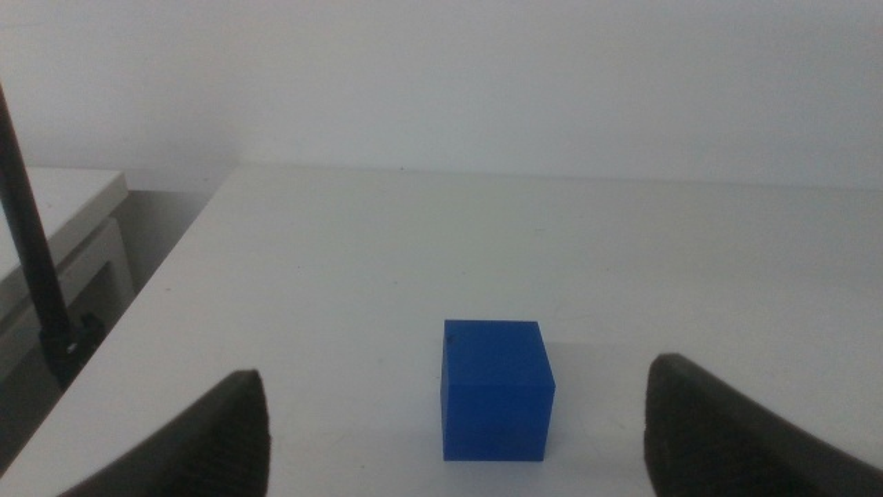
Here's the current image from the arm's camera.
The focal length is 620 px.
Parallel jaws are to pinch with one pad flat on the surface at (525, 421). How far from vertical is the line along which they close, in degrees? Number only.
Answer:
86
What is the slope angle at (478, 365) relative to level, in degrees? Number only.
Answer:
1
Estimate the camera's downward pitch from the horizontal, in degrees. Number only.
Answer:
29
